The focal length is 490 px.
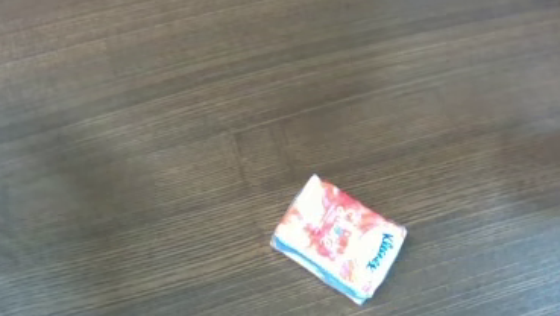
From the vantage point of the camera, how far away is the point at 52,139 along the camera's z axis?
349mm

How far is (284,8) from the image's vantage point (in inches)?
16.61

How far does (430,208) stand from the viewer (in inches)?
14.17

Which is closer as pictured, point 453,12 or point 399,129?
point 399,129

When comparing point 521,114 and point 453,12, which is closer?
point 521,114

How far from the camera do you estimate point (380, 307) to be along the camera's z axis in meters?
0.325

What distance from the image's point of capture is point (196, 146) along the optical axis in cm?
35.9

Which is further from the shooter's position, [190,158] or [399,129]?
[399,129]

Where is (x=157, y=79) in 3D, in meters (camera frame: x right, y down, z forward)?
(-0.095, -0.060, 0.380)

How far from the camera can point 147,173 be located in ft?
1.135

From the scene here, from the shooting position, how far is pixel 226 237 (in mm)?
333

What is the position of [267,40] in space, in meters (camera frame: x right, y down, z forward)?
(-0.010, -0.094, 0.407)

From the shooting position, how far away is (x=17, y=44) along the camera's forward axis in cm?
37.9

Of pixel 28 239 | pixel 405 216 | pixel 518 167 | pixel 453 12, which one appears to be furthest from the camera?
pixel 453 12

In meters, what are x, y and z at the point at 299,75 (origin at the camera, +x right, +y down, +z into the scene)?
(0.015, -0.064, 0.396)

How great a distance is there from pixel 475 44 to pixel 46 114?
0.349 m

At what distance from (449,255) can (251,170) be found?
0.152 m

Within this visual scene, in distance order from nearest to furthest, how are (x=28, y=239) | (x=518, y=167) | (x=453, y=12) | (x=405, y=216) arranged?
(x=28, y=239), (x=405, y=216), (x=518, y=167), (x=453, y=12)

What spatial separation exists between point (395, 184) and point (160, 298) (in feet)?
0.607

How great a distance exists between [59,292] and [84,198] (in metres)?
0.066

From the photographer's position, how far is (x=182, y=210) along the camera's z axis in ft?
1.107

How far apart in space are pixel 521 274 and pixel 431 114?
0.134 m

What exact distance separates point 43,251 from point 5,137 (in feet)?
0.303
